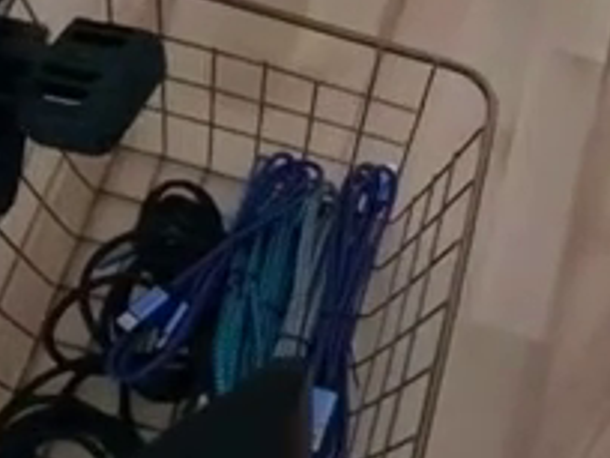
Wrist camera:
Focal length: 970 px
Give the depth of point (168, 411) relative to the camera. ~49.3 centimetres
Tell me how far into the scene point (435, 432) sits, measured from the camera. ~49.7 centimetres
I'm wondering how far point (151, 76) is from point (234, 106). ~20.5 centimetres
What's the depth to point (151, 76)? ~36.3 centimetres
depth from camera for point (148, 121) ~55.9 centimetres
